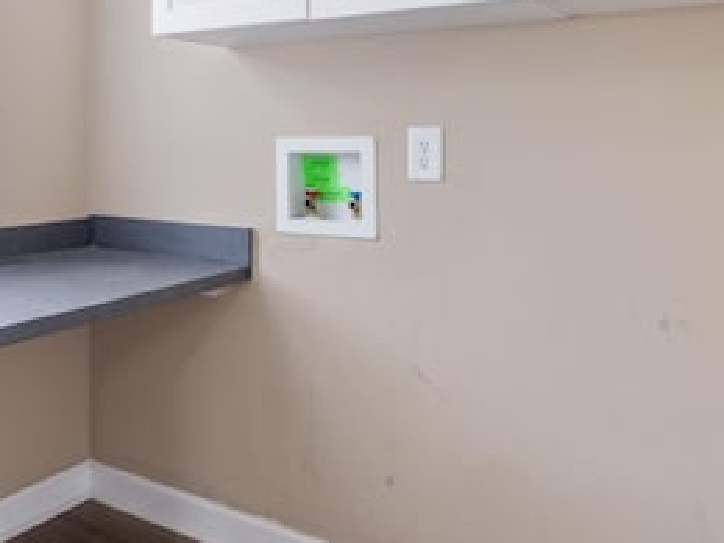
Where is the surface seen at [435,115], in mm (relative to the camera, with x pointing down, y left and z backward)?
(-370, -162, -1855)

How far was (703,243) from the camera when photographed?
1.65 metres

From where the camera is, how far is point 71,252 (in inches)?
90.9

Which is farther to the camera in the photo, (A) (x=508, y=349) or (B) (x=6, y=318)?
(A) (x=508, y=349)

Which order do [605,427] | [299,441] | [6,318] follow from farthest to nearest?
[299,441] → [605,427] → [6,318]

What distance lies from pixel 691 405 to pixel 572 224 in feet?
1.34

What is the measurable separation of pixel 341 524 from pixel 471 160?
0.99 meters

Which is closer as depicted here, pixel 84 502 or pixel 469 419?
pixel 469 419

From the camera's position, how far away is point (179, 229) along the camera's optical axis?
7.40ft

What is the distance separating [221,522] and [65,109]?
4.25 ft

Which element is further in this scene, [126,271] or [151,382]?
[151,382]

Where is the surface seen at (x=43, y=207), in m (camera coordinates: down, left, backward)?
(-0.19, 0.97, -2.26)

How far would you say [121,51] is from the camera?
228cm

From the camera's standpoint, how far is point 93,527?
2361 mm

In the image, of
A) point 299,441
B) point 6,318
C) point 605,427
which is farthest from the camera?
point 299,441

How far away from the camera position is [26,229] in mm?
2196

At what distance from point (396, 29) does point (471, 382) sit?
831mm

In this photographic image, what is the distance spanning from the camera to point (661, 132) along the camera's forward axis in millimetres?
1650

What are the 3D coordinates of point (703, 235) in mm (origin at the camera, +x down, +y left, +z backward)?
(-83, -641, -1649)

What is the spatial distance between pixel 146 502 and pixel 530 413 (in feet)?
4.01

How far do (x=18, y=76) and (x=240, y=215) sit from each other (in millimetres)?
776

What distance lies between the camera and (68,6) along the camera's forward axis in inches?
88.7

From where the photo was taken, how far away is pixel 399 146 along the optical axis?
6.26 ft
